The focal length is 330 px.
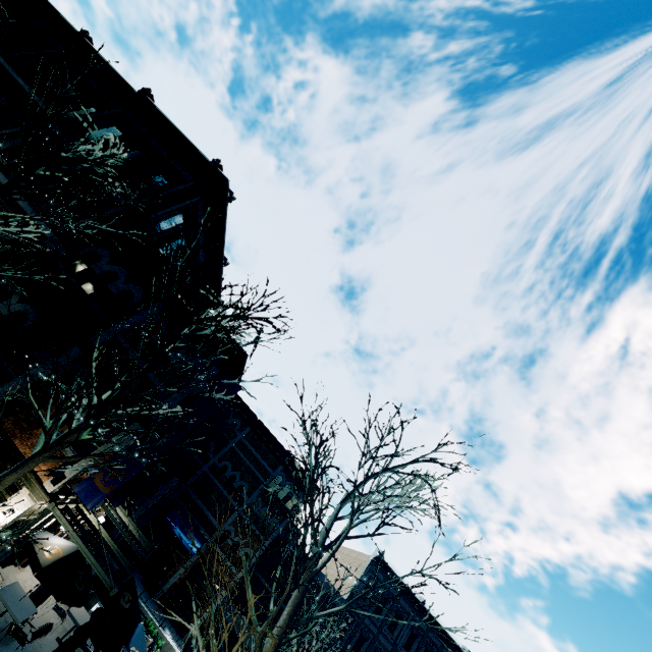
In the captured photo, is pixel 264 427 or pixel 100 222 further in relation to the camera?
pixel 264 427

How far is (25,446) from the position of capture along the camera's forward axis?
881 cm

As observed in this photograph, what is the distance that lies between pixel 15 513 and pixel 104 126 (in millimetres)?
14839

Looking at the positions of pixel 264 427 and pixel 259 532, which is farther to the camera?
pixel 264 427

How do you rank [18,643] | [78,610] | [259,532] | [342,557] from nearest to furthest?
[18,643] < [78,610] < [259,532] < [342,557]

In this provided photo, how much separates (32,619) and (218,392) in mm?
8787

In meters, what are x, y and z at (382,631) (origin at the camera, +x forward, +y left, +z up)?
(26.20, -4.54, -24.52)

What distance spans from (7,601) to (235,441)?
16.6 metres

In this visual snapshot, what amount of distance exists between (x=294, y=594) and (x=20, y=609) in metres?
9.72

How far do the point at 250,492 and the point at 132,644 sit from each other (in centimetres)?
1514

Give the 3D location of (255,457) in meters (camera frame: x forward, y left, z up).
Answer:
(25.75, 5.59, -10.42)

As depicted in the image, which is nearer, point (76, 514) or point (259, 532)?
point (76, 514)

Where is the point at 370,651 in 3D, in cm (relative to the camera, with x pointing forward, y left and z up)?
(2522, -343, -2518)

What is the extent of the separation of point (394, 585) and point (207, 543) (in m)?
20.4

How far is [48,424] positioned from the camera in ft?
23.0

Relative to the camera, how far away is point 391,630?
86.7ft

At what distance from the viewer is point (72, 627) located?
38.3 feet

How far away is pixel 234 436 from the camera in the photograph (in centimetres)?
2598

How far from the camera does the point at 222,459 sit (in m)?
25.0

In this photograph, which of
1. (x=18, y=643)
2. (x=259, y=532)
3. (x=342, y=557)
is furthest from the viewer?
(x=342, y=557)

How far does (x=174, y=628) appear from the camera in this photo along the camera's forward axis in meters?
20.2

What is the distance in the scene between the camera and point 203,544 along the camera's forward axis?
22.3 metres

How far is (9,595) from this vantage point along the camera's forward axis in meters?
9.48
